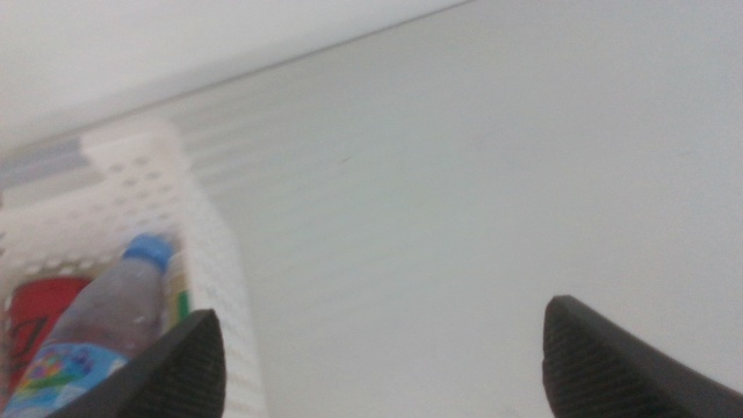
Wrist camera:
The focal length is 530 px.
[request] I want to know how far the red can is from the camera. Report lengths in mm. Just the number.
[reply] 366
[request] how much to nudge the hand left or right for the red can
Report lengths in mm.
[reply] left 231
